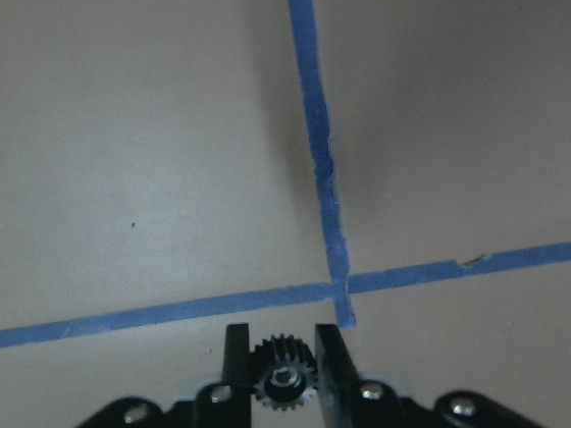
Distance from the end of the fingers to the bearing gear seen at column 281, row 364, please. Roughly 2.0 centimeters
